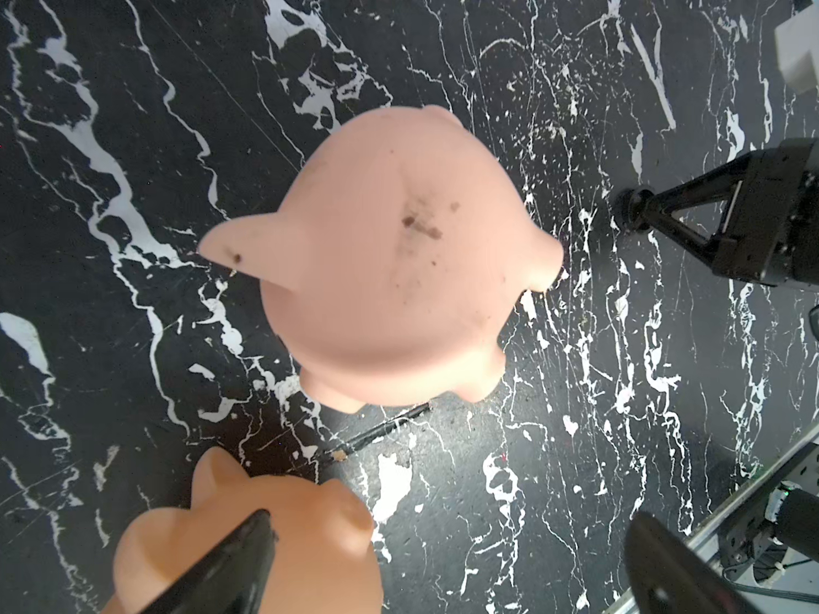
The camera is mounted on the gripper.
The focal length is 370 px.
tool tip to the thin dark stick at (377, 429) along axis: 11.0cm
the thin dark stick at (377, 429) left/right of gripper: left
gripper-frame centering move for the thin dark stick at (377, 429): 4.5cm to the left, then 6.5cm down
